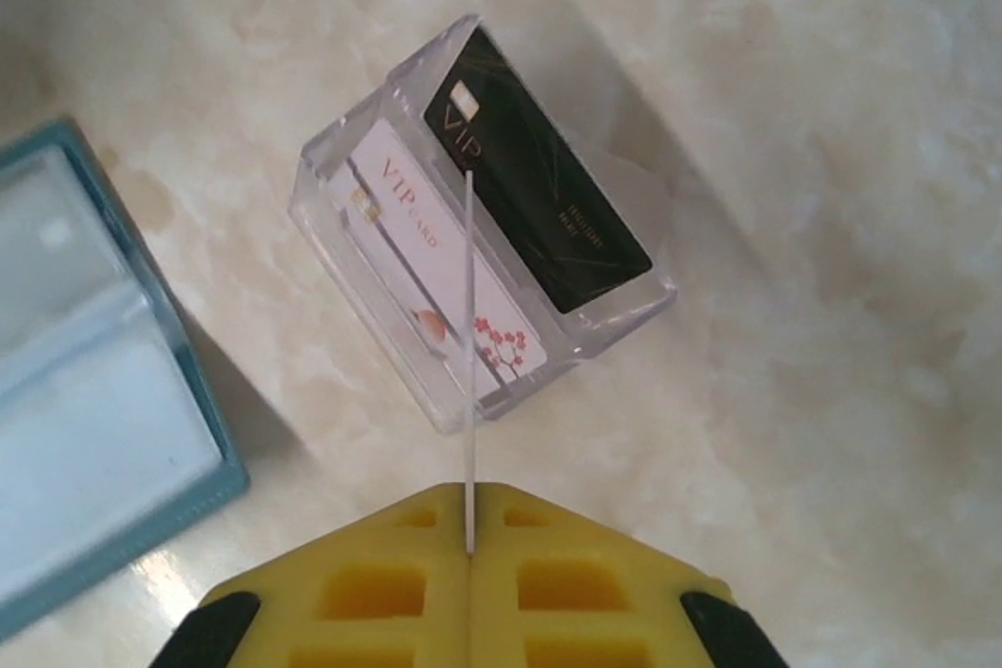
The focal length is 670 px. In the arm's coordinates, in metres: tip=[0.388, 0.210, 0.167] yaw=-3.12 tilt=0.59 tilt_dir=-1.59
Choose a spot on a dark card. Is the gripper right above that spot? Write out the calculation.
Dark card: pixel (534, 186)
Spot straight below the gripper: (460, 422)
Error right in the image ≈ 0.023 m
Error up in the image ≈ 0.076 m
Image right, in the arm's axes = (cos(yaw), sin(yaw)) = (cos(-3.12), sin(-3.12)) = (-1.000, -0.022)
Image up, in the arm's axes = (-sin(yaw), cos(yaw)) = (0.022, -1.000)
Move = error right * image right + error up * image up = 0.023 * (-1.000, -0.022) + 0.076 * (0.022, -1.000) = (-0.021, -0.077) m
New position = tip + move = (0.388, 0.210) + (-0.021, -0.077) = (0.367, 0.133) m
Length of the move = sqrt((-0.021)^2 + (-0.077)^2) = 0.080 m
Lined up (within 0.02 m)? 0.080 >= 0.02, so no
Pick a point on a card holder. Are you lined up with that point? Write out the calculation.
Card holder: pixel (77, 438)
Spot straight below the gripper: (460, 422)
Error right in the image ≈ -0.131 m
Error up in the image ≈ -0.003 m
Image right, in the arm's axes = (cos(yaw), sin(yaw)) = (cos(-3.12), sin(-3.12)) = (-1.000, -0.022)
Image up, in the arm's axes = (-sin(yaw), cos(yaw)) = (0.022, -1.000)
Move = error right * image right + error up * image up = -0.131 * (-1.000, -0.022) + (-0.003) * (0.022, -1.000) = (0.131, 0.006) m
New position = tip + move = (0.388, 0.210) + (0.131, 0.006) = (0.519, 0.216) m
Length of the move = sqrt(0.131^2 + 0.006^2) = 0.131 m
Lined up (within 0.02 m)? 0.131 >= 0.02, so no
